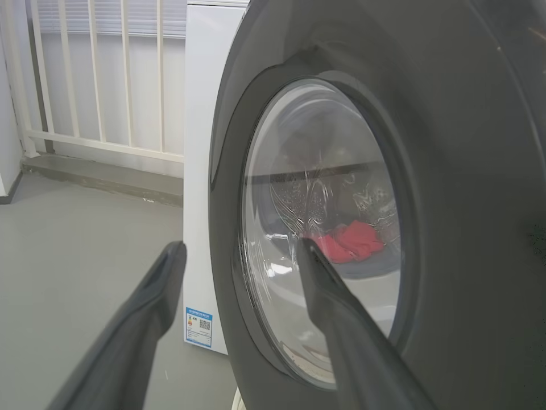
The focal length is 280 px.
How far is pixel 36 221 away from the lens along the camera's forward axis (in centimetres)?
111.9

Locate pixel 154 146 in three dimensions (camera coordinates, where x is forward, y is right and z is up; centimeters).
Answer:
(146.4, -63.7, 31.5)

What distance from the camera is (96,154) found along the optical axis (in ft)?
5.234

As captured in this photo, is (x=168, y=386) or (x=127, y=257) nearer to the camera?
(x=168, y=386)

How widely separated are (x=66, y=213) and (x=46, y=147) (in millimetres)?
736

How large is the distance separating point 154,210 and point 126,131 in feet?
1.590

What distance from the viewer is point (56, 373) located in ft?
1.764

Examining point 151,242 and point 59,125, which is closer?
point 151,242

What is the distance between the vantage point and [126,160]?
1.579 metres

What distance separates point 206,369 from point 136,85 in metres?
1.348

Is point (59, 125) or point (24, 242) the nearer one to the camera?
point (24, 242)

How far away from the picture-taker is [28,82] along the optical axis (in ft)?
4.762

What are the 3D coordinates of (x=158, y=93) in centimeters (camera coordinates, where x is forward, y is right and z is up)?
(136.1, -56.5, 55.4)

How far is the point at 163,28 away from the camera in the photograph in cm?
124.5

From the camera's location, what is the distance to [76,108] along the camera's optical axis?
1.472 metres

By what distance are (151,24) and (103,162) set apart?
2.725ft

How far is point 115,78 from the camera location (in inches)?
54.22

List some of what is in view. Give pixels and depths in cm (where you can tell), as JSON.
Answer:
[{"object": "window", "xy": [285, 170]}, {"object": "white railing", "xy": [127, 85], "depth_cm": 137.1}, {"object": "clothes", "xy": [351, 241]}]
